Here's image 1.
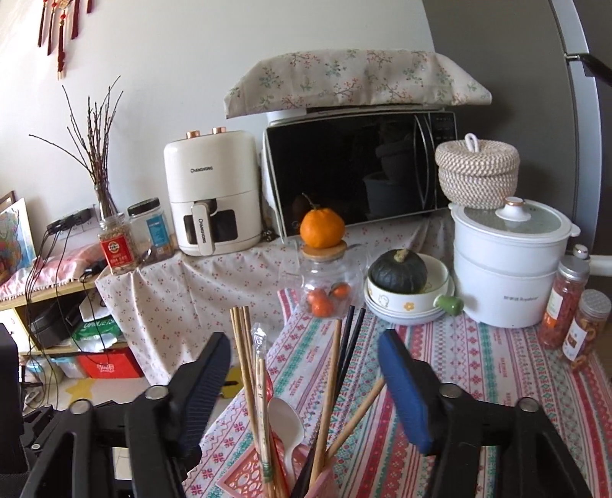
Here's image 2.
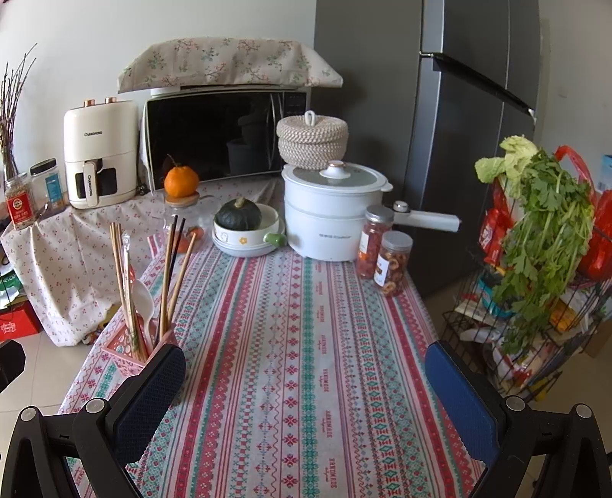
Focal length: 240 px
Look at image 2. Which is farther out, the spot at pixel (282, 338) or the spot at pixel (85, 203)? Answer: The spot at pixel (85, 203) is farther.
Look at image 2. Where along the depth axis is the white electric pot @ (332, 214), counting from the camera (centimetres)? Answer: Maybe 56.7 centimeters.
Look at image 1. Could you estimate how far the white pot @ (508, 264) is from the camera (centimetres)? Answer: 35.0 centimeters, roughly.
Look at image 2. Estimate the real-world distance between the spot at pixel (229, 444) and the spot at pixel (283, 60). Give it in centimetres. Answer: Roughly 83.5 centimeters.
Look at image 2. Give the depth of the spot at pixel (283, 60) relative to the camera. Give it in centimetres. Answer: It's roughly 63.0 centimeters from the lens.
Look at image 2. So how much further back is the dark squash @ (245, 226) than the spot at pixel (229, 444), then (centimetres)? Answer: by 32.7 centimeters
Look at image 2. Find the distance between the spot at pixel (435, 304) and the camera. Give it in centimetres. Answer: I'd estimate 101.7 centimeters.
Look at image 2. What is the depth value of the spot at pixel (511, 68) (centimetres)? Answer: The depth is 65.8 centimeters.
